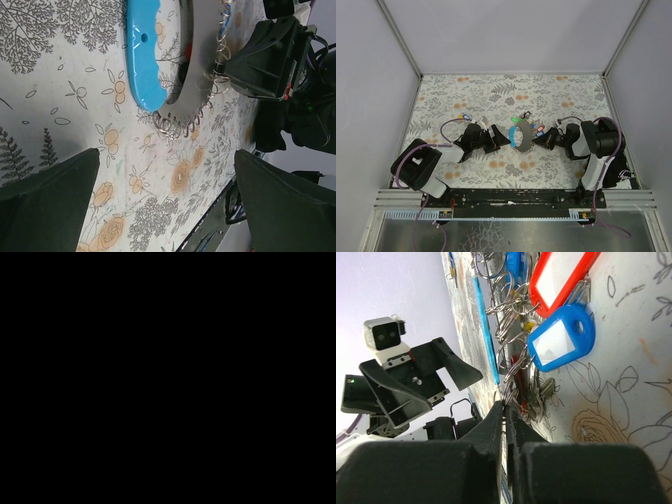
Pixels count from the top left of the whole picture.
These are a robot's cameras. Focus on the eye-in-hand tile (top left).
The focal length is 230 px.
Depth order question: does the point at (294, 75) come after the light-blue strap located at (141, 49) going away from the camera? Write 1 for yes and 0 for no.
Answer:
1
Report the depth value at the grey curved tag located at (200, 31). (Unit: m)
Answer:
0.227
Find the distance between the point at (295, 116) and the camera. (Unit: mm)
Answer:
351
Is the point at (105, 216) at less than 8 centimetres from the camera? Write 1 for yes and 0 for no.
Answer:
0
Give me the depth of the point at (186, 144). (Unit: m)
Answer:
0.265
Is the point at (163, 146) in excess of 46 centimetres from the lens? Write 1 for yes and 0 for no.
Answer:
0
